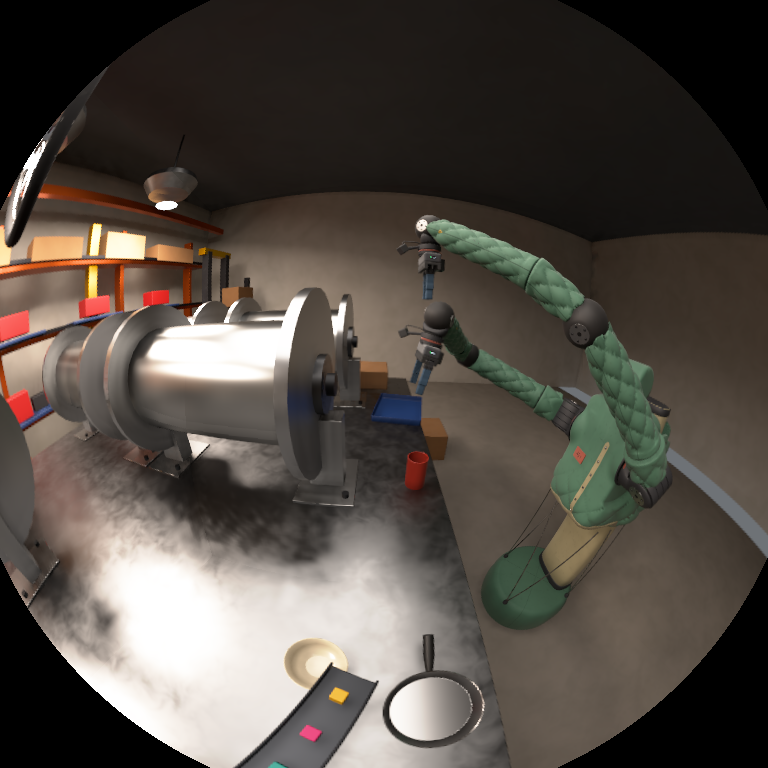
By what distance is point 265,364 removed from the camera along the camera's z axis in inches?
21.54

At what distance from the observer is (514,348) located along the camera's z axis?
15.205ft

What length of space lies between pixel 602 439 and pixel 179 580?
1.311 meters

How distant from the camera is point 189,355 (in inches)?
21.53

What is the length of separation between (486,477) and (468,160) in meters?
3.803

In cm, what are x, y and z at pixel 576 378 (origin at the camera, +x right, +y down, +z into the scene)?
(461.5, -13.2, 487.2)

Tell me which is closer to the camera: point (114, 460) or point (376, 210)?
point (114, 460)

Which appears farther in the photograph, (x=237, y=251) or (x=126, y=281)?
(x=237, y=251)

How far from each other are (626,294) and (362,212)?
210.28 inches

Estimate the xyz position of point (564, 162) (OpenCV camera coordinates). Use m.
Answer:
(2.165, -2.657, 1.637)

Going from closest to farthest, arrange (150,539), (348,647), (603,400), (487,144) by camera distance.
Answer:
(348,647) < (150,539) < (603,400) < (487,144)

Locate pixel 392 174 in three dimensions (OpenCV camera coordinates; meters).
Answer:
(0.130, -3.201, 2.955)

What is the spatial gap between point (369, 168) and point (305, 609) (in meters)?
4.370

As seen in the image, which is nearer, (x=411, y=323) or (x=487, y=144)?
(x=487, y=144)

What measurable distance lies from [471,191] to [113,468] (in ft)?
17.042

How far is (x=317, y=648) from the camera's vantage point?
29.2 centimetres

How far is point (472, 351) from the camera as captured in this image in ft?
3.527

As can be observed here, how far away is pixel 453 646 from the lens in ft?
1.016

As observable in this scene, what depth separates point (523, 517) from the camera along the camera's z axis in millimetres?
1605

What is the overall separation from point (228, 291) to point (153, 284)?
55.32 inches

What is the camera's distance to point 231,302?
3.249 m

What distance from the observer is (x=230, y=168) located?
86.12 inches

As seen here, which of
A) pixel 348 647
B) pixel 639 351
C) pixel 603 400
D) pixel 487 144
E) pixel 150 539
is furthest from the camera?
pixel 639 351
